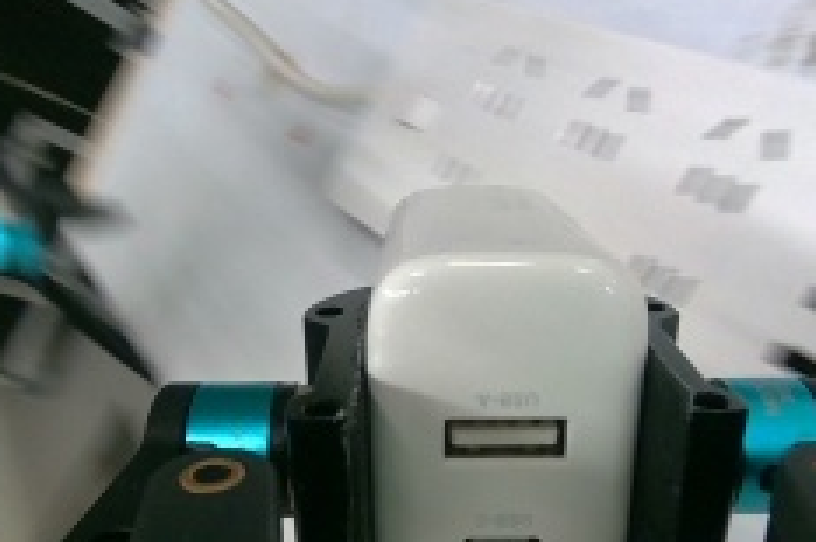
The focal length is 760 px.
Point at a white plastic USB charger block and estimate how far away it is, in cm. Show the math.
Pixel: (506, 309)
Edges: (372, 423), (635, 423)
Size in the image = 635 - 372 = 263 px
Real size ~ 3.2 cm
Distance = focal length * real size / size in the image = 760 * 3.2 / 263 = 9.2 cm
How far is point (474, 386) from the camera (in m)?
0.090
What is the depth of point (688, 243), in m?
0.181
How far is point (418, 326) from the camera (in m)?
0.088
